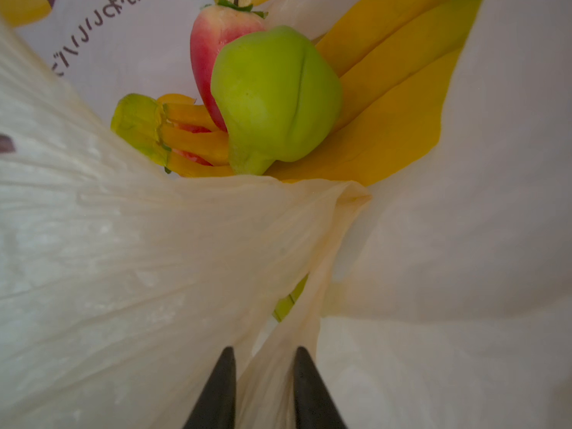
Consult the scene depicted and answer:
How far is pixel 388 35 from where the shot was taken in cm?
18.3

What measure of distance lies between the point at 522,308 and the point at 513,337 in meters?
0.02

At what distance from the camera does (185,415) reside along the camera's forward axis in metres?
0.17

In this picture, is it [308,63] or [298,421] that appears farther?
[308,63]

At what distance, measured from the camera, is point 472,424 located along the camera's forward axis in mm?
162

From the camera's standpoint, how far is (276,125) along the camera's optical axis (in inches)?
5.91

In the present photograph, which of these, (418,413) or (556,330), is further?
(418,413)

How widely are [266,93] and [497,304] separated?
176mm

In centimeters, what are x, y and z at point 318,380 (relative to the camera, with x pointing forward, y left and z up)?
(7.7, -0.9, -4.6)

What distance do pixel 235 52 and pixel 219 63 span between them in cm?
1.1

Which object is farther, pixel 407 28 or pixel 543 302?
pixel 407 28

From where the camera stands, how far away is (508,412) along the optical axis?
0.16 meters

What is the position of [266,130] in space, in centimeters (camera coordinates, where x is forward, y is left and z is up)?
(15.1, 1.2, 4.6)

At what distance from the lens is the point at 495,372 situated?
159 mm

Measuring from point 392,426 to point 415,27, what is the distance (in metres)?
0.25

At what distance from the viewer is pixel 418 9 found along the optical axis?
0.574 feet

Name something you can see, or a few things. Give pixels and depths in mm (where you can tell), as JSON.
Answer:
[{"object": "plastic bag", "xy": [64, 249]}, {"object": "green pear", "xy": [275, 97], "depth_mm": 144}, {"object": "red-pink fruit", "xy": [209, 44]}]

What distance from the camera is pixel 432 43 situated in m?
0.17
